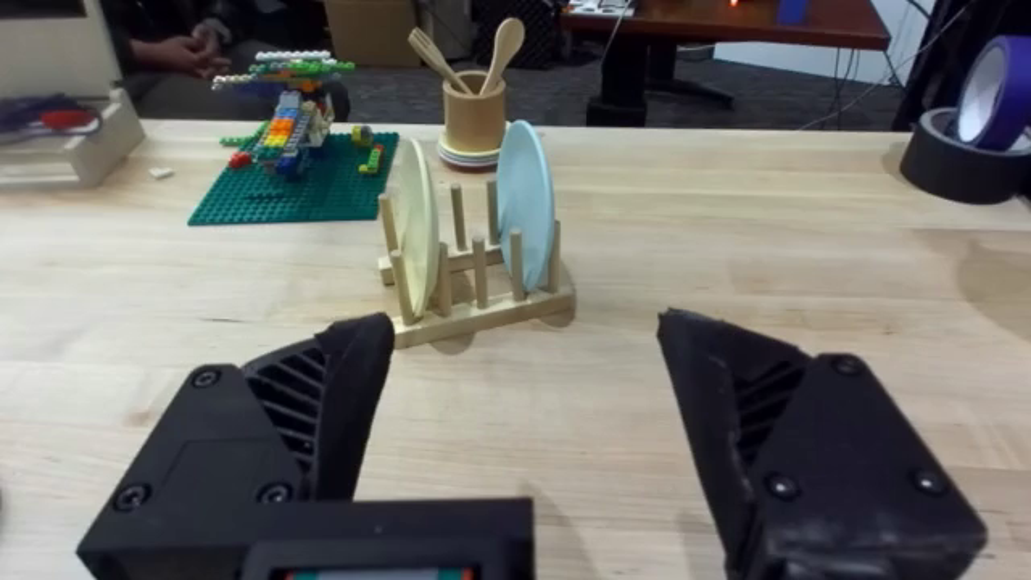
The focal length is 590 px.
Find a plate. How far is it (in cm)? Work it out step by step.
Location: (524, 174)
Edge pixels: (525, 123), (525, 289)
Apparent size = 289 - 123 = 166 px
Physical size ≈ 10.8 cm
Distance = focal length * physical size / apparent size = 590 * 10.8 / 166 = 38.4 cm
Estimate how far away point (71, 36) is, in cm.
57.6
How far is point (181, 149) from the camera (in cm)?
61.3
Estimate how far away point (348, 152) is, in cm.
59.6
